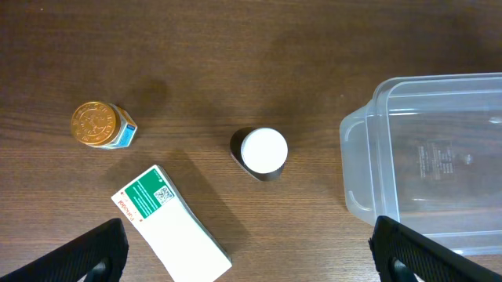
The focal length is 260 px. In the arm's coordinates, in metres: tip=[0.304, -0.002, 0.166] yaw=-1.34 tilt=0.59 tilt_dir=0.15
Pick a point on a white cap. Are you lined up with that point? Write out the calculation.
White cap: at (263, 148)
Where the gripper would land: (242, 194)
Gap right in the picture: about 0.012 m
Gap up in the picture: about 0.038 m
Picture right, in the arm's axes = (cos(yaw), sin(yaw)) = (cos(-1.34), sin(-1.34)) = (0.229, -0.973)
Picture up, in the arm's axes = (-sin(yaw), cos(yaw)) = (0.973, 0.229)
Move = gap right * picture right + gap up * picture up = 0.012 * (0.229, -0.973) + 0.038 * (0.973, 0.229) = (0.040, -0.003) m
New position = tip + move = (0.304, -0.002) + (0.040, -0.003) = (0.344, -0.005) m
Length of the move = sqrt(0.040^2 + (-0.003)^2) = 0.040 m
Lined up (within 0.02 m)? 0.040 >= 0.02, so no
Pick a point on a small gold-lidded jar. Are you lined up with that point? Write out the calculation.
Small gold-lidded jar: at (103, 125)
Where the gripper would land: (242, 194)
Gap right in the picture: about -0.121 m
Gap up in the picture: about 0.062 m
Picture right, in the arm's axes = (cos(yaw), sin(yaw)) = (cos(-1.34), sin(-1.34)) = (0.229, -0.973)
Picture up, in the arm's axes = (-sin(yaw), cos(yaw)) = (0.973, 0.229)
Move = gap right * picture right + gap up * picture up = -0.121 * (0.229, -0.973) + 0.062 * (0.973, 0.229) = (0.033, 0.132) m
New position = tip + move = (0.304, -0.002) + (0.033, 0.132) = (0.337, 0.130) m
Length of the move = sqrt(0.033^2 + 0.132^2) = 0.136 m
Lined up (within 0.02 m)? 0.136 >= 0.02, so no
